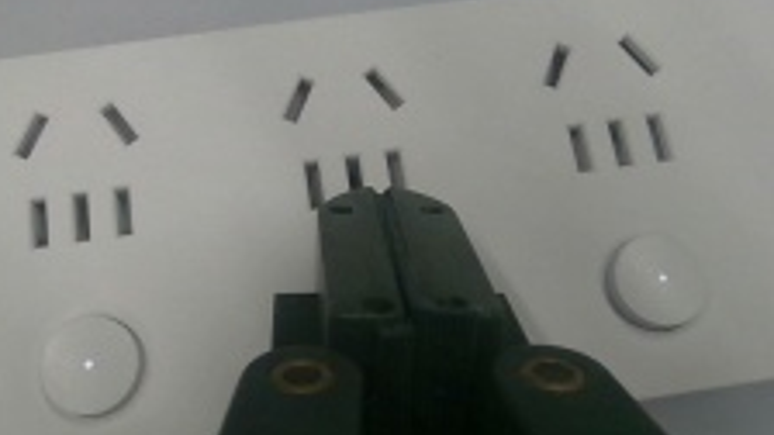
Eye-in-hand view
Does the round button @ (91, 364) surpass 0.03m in width? Yes or no? Answer: no
Say the depth of the power strip @ (205, 132). [m] Answer: 0.119
